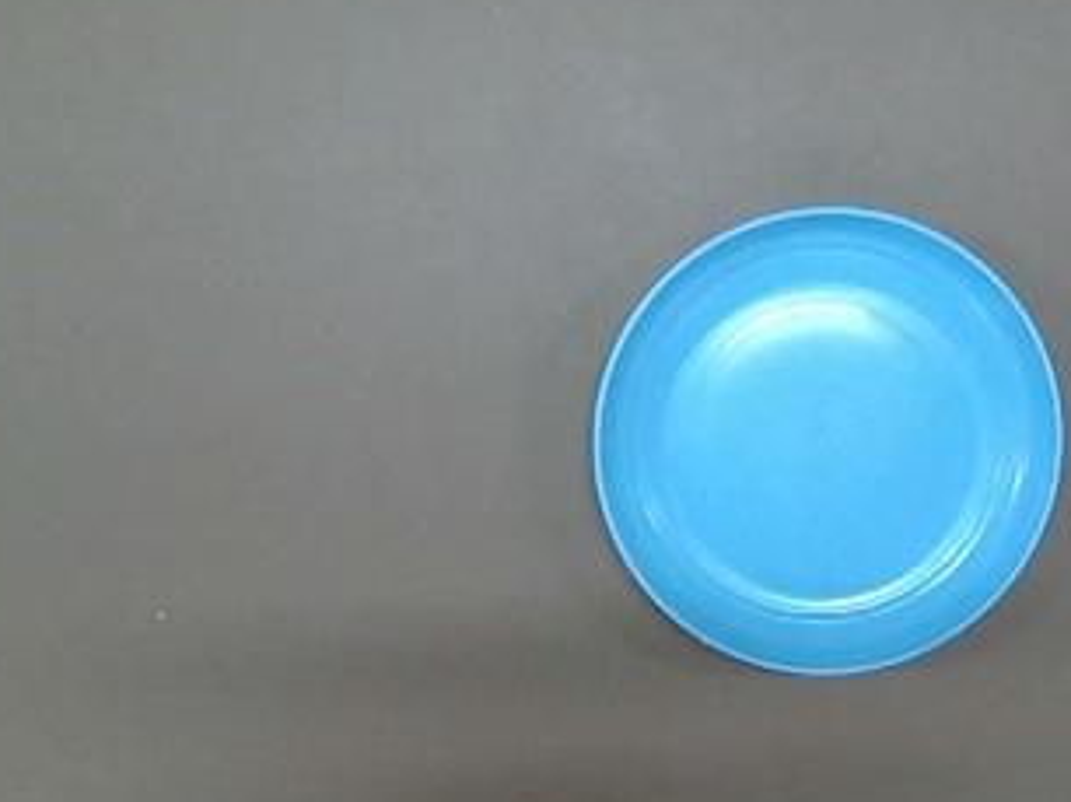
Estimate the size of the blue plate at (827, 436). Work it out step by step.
True size ≈ 19.6 cm
Edges: (596, 443), (1062, 443)
Size in the image = 1062 - 596 = 466 px
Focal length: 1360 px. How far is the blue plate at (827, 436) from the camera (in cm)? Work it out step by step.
Depth = focal length * true size / size in the image = 1360 * 19.6 / 466 = 57.2 cm
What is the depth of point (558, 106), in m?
0.580
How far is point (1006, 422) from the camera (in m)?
0.581
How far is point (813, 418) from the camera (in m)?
0.584
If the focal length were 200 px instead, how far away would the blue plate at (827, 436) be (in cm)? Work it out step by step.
Depth = focal length * true size / size in the image = 200 * 19.6 / 466 = 8.4 cm
